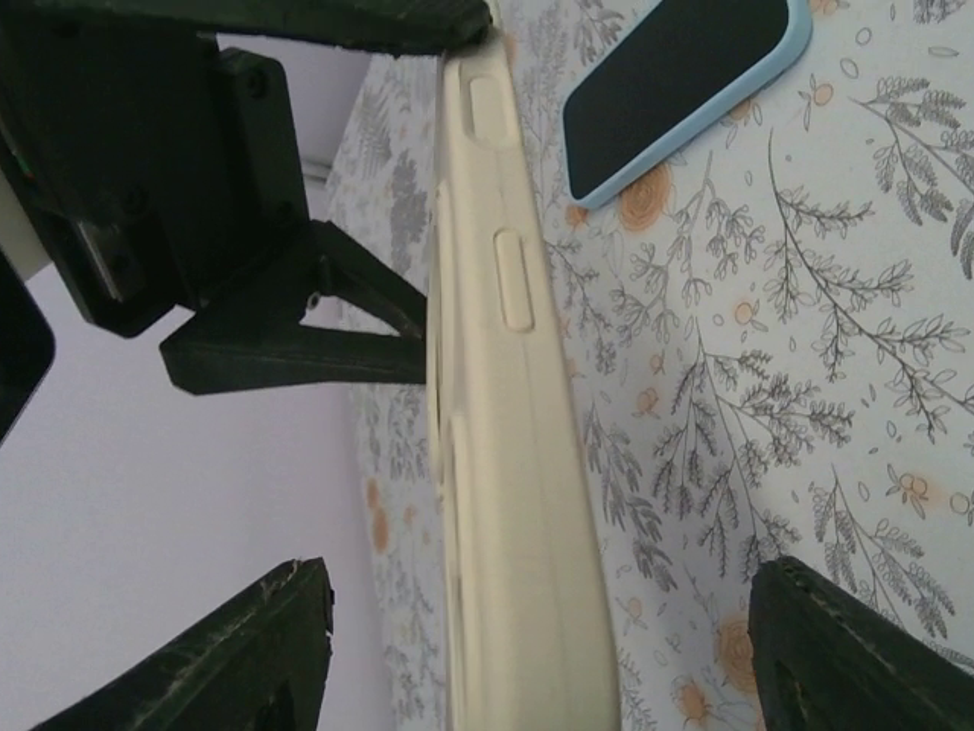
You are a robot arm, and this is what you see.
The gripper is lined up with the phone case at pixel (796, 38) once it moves 10.1 cm to the right and 7.9 cm up.
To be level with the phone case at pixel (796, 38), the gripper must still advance 21.8 cm.
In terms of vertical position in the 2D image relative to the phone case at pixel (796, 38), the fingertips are further down.
